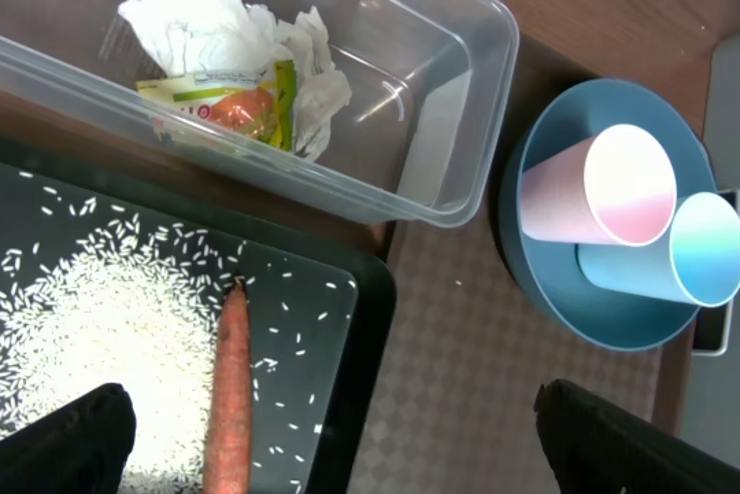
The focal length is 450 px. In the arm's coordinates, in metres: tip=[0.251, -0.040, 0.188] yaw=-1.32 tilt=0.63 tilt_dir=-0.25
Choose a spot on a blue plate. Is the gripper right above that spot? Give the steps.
Blue plate: pixel (622, 321)
Where the gripper would land: (230, 328)
Offset right in the image ~ 0.299 m
Offset up in the image ~ -0.001 m
Image right, in the arm's axes = (cos(yaw), sin(yaw)) = (cos(-1.32), sin(-1.32)) = (0.248, -0.969)
Image up, in the arm's axes = (-sin(yaw), cos(yaw)) = (0.969, 0.248)
Move = offset right * image right + offset up * image up = 0.299 * (0.248, -0.969) + (-0.001) * (0.969, 0.248) = (0.073, -0.290) m
New position = tip + move = (0.251, -0.040) + (0.073, -0.290) = (0.324, -0.330) m
Length of the move = sqrt(0.073**2 + (-0.290)**2) = 0.299 m
Lined up (within 0.02 m)? 0.299 >= 0.02, so no
